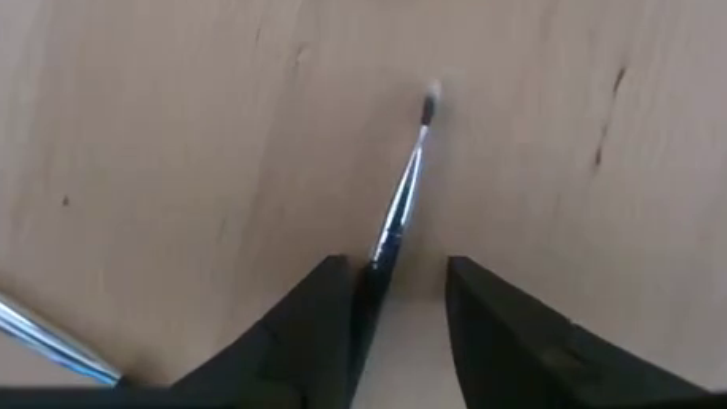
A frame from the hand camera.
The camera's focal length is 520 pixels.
> The spot at x=157, y=406 closer than the slim brush seen at x=396, y=216?
Yes
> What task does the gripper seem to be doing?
It seems to be picking up or placing a thin brush.
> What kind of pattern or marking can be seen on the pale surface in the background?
wood grain with dark flecks
> Determine whether the spot at x=199, y=213 is located at a distance greater than 7 cm from the camera.
Yes
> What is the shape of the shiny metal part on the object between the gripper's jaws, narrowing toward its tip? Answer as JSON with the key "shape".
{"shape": "tapered cone"}
